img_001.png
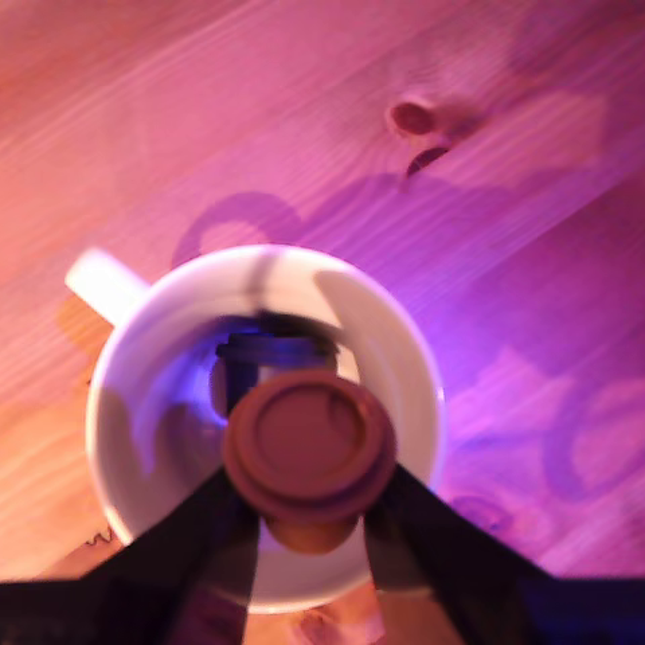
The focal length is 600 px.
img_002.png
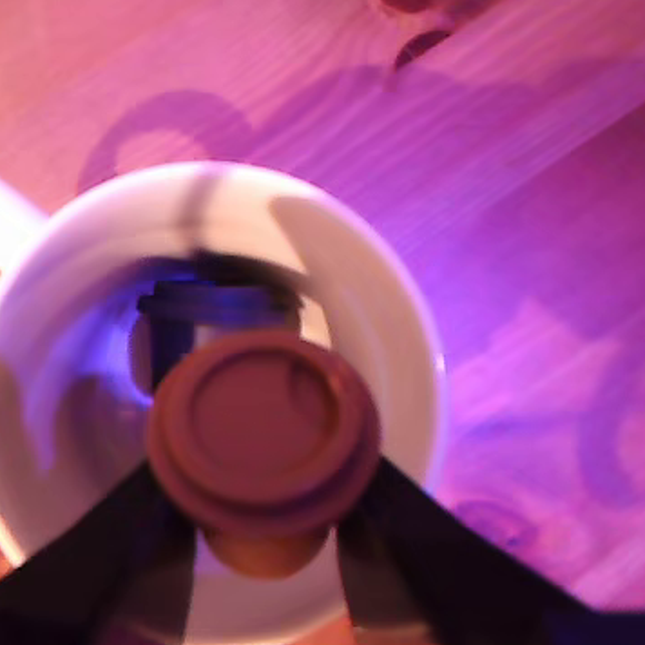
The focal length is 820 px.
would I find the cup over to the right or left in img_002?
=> Left
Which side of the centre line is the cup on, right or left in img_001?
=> Left
